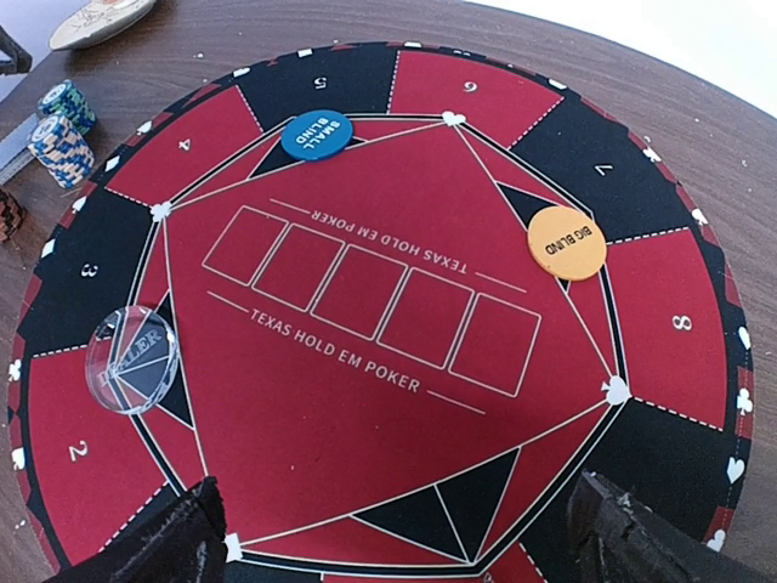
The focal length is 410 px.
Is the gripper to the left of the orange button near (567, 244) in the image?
yep

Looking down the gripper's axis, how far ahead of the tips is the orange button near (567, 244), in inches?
Looks like 5.8 in.

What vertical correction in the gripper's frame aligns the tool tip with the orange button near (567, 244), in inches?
Move 0.9 in up.

